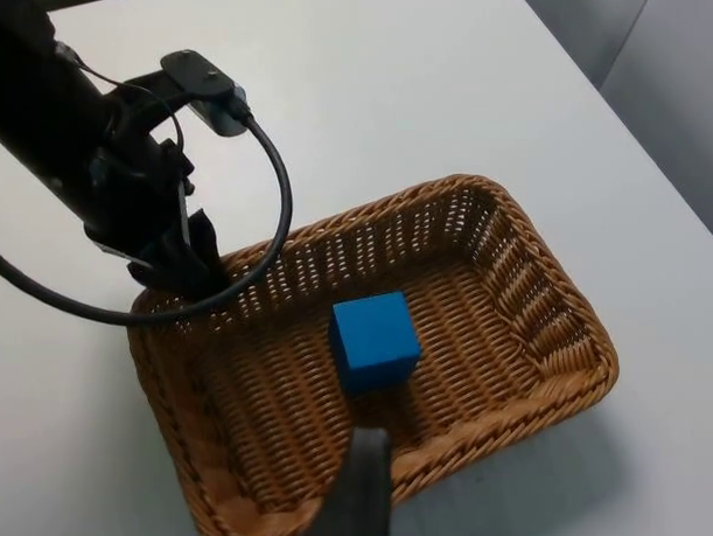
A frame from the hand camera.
[request] Is the surface at (102, 157) set back farther from the camera than the surface at (406, 237)? (yes/no)
[reply] no
[request] As seen in the photo, which lies farther from the camera: the surface at (652, 410) or the surface at (79, 478)?
[reply] Of the pair the surface at (652, 410) and the surface at (79, 478), the one farther out is the surface at (652, 410).
[request] Could you tell me how far apart the surface at (406, 237) and the surface at (551, 273) really are?
[reply] In the real scene, the surface at (406, 237) and the surface at (551, 273) are separated by 0.114 m, point to point.
[request] What's the z-distance of the surface at (179, 340) from the camera?
[reply] The distance from the camera to the surface at (179, 340) is 0.499 m.
[request] Camera-to-surface at (551, 273) range?
[reply] The surface at (551, 273) lies at roughly 0.519 m from the camera.
[request] If you stretched a string from the surface at (79, 478) straight to the surface at (331, 404), how long would it be?
[reply] distance from the surface at (79, 478) to the surface at (331, 404) is roughly 0.175 m
[request] Can you measure the surface at (179, 340) to the surface at (102, 157)?
[reply] distance from the surface at (179, 340) to the surface at (102, 157) is roughly 0.160 m
